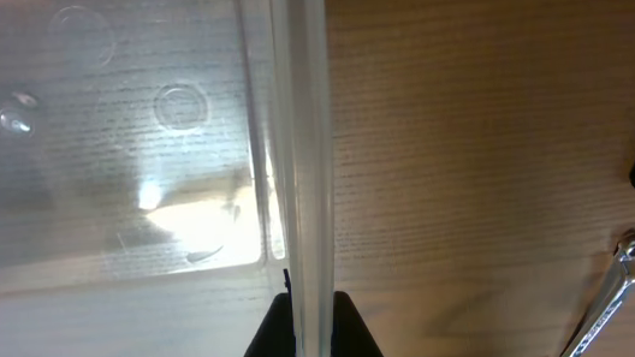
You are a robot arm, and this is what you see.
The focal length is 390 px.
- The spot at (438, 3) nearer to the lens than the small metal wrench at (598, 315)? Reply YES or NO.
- YES
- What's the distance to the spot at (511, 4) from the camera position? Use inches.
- around 6.2 in
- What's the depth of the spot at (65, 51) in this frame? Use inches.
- around 5.4 in
